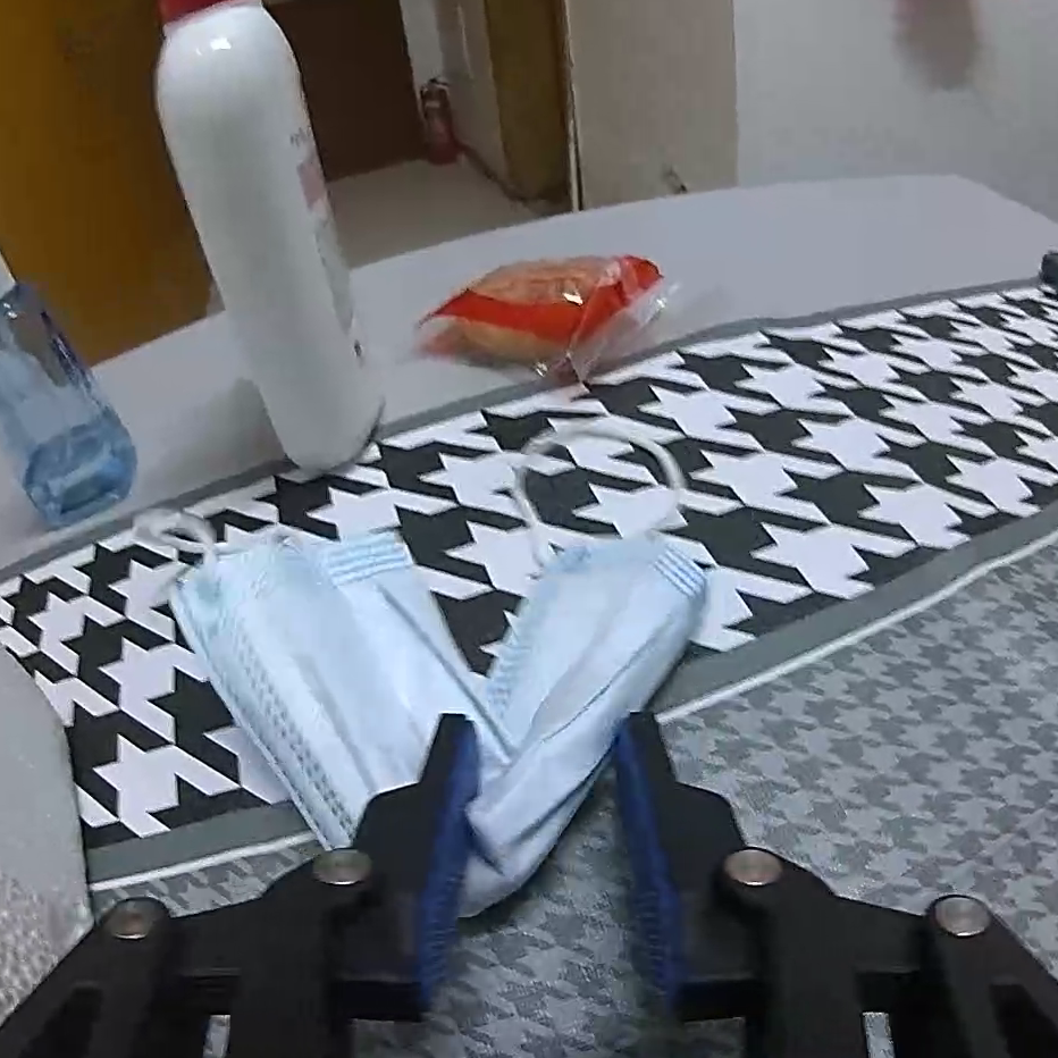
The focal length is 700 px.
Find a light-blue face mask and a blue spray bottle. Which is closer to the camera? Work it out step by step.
Light-blue face mask: at (327, 647), depth ~ 13.4 cm
Blue spray bottle: at (69, 447), depth ~ 20.8 cm
Compare the depths: 13.4 < 20.8
Answer: light-blue face mask
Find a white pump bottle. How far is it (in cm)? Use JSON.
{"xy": [227, 78], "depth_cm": 13.1}
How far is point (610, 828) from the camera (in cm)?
13.1
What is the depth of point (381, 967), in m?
0.065
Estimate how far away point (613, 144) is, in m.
1.551
